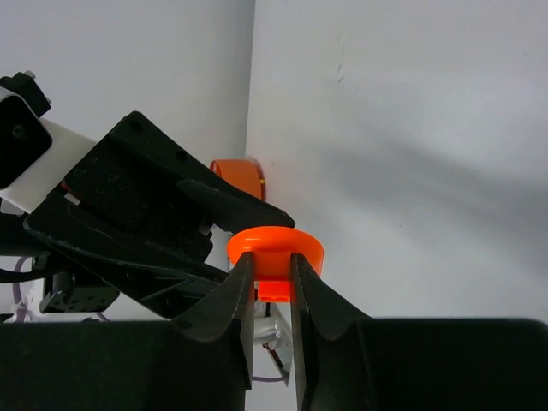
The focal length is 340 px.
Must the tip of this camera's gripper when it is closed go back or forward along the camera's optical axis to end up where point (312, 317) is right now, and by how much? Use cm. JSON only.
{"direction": "back", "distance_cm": 7.2}

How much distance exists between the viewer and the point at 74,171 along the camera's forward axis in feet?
0.632

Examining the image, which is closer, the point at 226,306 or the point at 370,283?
the point at 226,306

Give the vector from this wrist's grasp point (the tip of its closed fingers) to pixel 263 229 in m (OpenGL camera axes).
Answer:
(-0.005, 0.013, -0.001)

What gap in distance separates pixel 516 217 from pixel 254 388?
32.19 inches

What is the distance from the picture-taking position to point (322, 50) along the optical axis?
49.9cm

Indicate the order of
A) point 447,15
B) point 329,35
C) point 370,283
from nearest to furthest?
point 447,15 < point 370,283 < point 329,35

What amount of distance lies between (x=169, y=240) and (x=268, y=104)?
20.56 inches

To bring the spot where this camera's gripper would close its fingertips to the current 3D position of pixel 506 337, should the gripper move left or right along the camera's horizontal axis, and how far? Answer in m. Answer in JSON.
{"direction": "right", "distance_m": 0.025}

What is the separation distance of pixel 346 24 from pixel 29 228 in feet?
1.418

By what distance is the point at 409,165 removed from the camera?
1.192 ft

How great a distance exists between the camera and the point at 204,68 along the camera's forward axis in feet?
2.624

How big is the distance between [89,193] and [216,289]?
0.455ft

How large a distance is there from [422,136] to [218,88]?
61.3 cm

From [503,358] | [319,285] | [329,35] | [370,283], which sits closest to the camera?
[503,358]

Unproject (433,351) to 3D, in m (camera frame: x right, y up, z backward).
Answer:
(0.015, -0.014, -0.032)

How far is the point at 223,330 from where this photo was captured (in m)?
0.065

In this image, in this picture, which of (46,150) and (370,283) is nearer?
(46,150)

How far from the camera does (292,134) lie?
60.4 cm

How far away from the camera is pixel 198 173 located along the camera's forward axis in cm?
20.4

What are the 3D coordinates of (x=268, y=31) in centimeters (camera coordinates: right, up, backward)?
(-2.3, 35.2, -66.0)

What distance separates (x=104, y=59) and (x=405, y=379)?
0.855m

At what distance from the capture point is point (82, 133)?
75.3 cm

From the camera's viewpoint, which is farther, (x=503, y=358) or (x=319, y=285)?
(x=319, y=285)

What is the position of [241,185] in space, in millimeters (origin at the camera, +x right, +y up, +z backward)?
(-81, 50, -696)

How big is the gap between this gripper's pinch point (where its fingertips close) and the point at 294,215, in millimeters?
468

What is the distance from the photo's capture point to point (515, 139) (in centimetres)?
26.3
